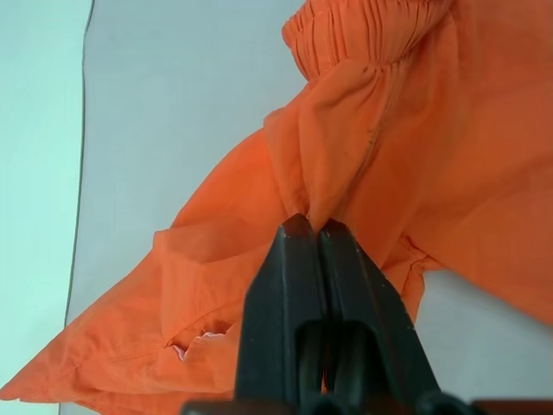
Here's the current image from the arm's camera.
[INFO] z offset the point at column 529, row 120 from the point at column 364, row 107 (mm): 79
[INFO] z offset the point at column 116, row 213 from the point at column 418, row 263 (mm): 108
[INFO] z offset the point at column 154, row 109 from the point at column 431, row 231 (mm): 125
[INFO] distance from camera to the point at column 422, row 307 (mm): 198
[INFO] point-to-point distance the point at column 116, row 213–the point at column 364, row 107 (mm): 247
